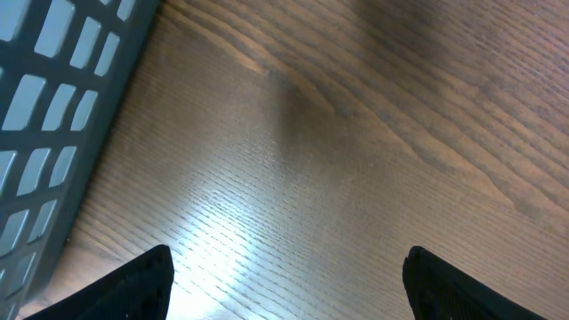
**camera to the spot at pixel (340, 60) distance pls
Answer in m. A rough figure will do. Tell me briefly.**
Approximately 0.22 m.

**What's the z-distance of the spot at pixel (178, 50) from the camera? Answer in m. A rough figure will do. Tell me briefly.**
Somewhere near 0.22 m.

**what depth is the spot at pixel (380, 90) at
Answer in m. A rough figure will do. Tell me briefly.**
Looks like 0.22 m.

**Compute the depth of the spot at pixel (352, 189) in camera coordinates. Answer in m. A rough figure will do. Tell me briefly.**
Somewhere near 0.23 m.

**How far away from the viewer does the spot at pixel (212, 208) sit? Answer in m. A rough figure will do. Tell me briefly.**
Around 0.23 m.

